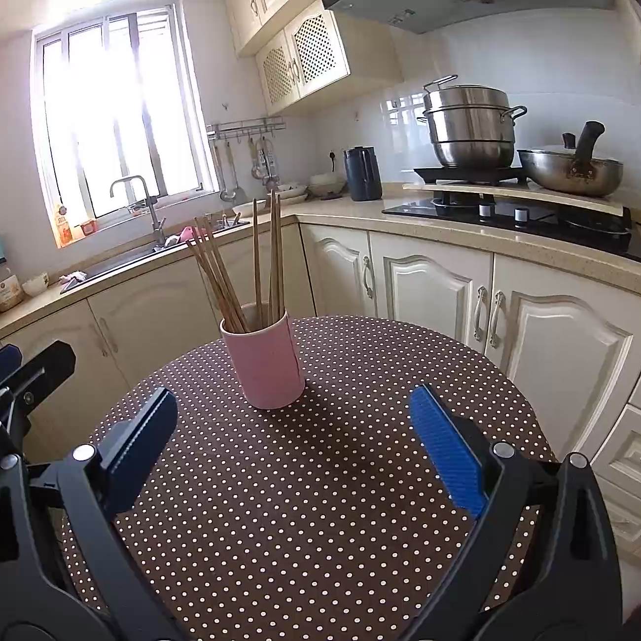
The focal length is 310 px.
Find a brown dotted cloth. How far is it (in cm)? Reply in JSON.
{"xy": [309, 519], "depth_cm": 21.8}
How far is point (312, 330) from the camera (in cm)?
52.3
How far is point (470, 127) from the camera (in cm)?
63.3
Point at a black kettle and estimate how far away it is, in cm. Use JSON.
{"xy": [361, 167], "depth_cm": 115.5}
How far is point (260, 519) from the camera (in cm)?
22.4
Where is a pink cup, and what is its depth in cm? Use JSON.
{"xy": [266, 361], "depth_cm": 33.7}
